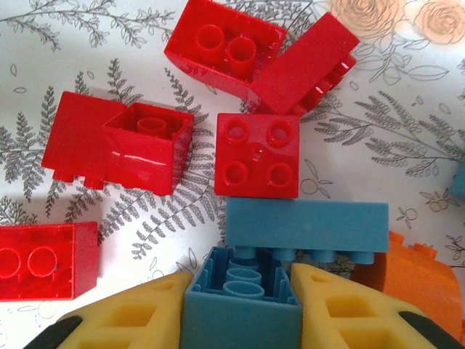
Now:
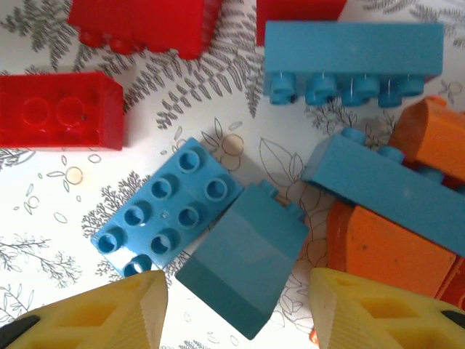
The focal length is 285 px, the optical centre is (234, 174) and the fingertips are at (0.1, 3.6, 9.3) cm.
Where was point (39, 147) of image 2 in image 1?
[9, 301]
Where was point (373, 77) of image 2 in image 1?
[327, 251]
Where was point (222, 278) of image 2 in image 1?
out of view
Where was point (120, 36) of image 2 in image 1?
[93, 178]
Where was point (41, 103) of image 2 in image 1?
[12, 254]
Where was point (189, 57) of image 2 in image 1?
[162, 195]
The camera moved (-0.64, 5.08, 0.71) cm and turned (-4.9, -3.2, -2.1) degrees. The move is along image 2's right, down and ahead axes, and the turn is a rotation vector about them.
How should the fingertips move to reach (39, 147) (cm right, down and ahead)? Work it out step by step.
Match in image 1: (9, 301)
Lens distortion: small
Corrected for the turn = (9, 301) rotated by (4.9, 3.2, 2.1) degrees = (37, 261)
Disparity in y = 261 - 147 = 114 px
Pixels from centre = 261 - 174 = 87 px
Depth = (focal length * move down - pixels from centre * move ahead) / disparity = (285 * 5.08 - 87 * 0.71) / 114 = (1447.8 - 61.77) / 114 = 1386.03 / 114 = 12.2 cm
Right of the camera: about -8.5 cm
Down from the camera: about -1.1 cm
Offset = (right, down, depth) - fingertips = (-8.5, -1.1, 12.2) - (0.1, 3.6, 9.3) = (-8.6, -4.7, 2.9) cm
Would closing now pinch that exact spot? no
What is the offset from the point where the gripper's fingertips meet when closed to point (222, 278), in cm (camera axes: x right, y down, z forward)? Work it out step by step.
Match in image 1: out of view, so can't triangulate
Depth: about 9.9 cm
Right of the camera = (x - centre x) * depth / focal length = (222 - 234) * 9.9 / 285 = -0.4 cm
Down from the camera = (y - centre y) * depth / focal length = (278 - 174) * 9.9 / 285 = 3.6 cm
Offset = (right, down, depth) - fingertips = (-0.4, 3.6, 9.9) - (0.1, 3.6, 9.3) = (-0.5, 0.0, 0.6) cm
Would closing now pinch that exact spot? yes
